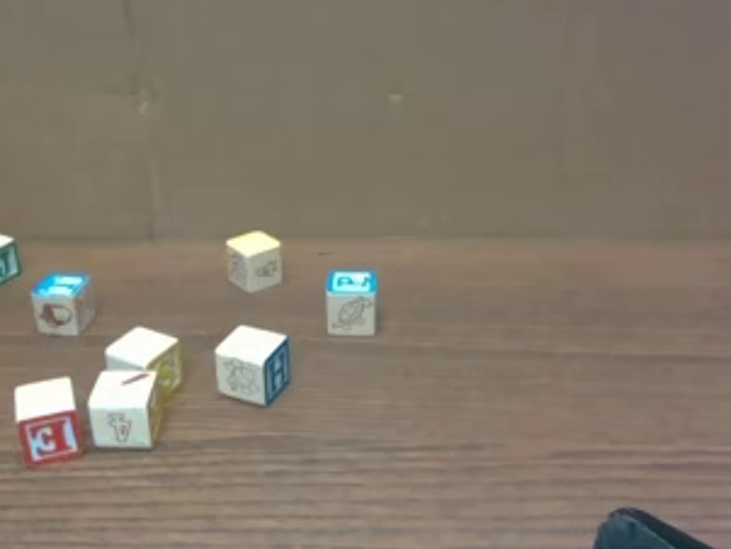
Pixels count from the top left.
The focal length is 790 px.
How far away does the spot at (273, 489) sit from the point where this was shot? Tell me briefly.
Maybe 37.4 centimetres.
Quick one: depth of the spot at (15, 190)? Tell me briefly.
Looks like 60.9 centimetres.
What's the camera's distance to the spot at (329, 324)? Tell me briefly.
Approximately 50.3 centimetres.
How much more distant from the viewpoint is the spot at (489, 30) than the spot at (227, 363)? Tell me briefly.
by 12.5 centimetres
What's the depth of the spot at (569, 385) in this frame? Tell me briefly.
About 45.9 centimetres.
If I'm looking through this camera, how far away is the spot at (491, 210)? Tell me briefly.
About 62.0 centimetres from the camera.
